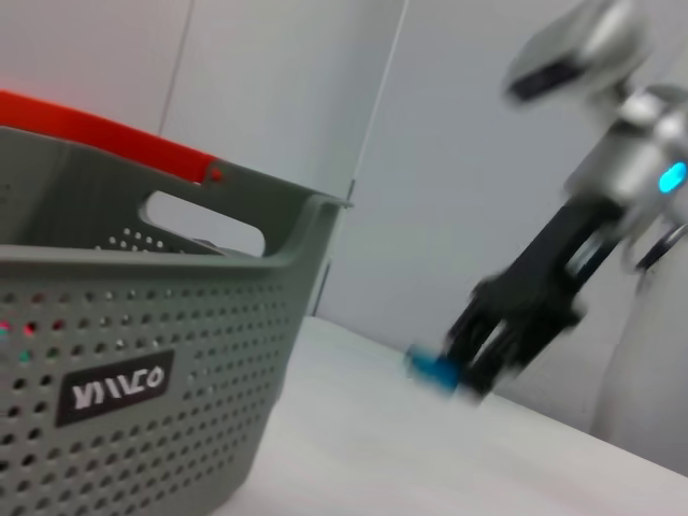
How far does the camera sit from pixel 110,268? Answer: Close to 235mm.
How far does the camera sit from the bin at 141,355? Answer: Close to 268mm.
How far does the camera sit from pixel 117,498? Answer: Close to 289mm.
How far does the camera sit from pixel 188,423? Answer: Close to 316mm.
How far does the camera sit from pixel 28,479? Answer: Close to 238mm.
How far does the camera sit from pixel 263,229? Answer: Close to 450mm.
